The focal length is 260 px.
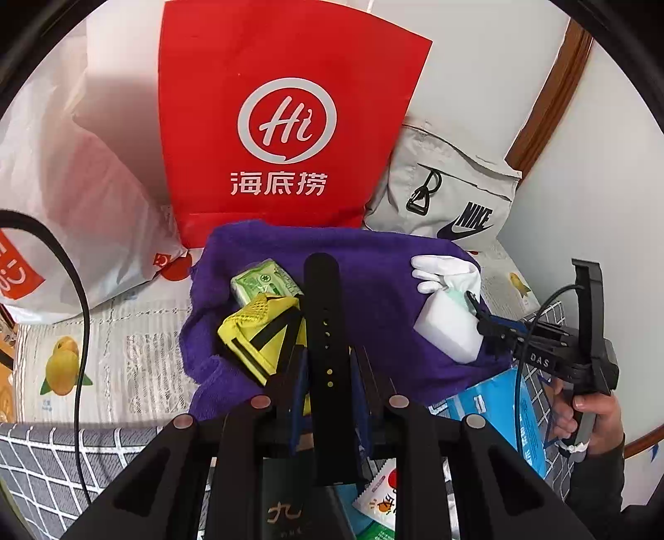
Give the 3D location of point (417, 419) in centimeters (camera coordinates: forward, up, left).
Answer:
(7.0, -4.1, -2.8)

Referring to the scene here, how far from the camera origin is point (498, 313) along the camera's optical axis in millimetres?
355

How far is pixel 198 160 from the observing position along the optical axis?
189 millimetres

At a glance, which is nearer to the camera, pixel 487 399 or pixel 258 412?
pixel 258 412

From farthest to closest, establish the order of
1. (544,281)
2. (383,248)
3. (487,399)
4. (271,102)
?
1. (544,281)
2. (383,248)
3. (487,399)
4. (271,102)

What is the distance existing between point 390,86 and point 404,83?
15mm

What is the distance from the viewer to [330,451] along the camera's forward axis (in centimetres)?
10.3

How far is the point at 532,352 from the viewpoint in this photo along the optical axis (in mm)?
172

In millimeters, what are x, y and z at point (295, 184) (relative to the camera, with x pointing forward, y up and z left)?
(241, 105, 32)

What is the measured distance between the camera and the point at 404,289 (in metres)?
0.316

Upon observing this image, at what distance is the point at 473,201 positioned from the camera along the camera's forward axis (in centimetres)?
32.6

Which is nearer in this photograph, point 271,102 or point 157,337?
point 271,102

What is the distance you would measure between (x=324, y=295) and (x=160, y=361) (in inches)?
6.98

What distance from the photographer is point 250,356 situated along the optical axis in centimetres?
18.7

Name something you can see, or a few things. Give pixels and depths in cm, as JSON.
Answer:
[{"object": "purple towel", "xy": [374, 291], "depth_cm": 30.1}, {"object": "red paper bag", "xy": [286, 116], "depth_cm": 17.8}]

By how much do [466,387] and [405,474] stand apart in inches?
8.33

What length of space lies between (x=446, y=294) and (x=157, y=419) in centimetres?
32.2

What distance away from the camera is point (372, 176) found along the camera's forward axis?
258 mm
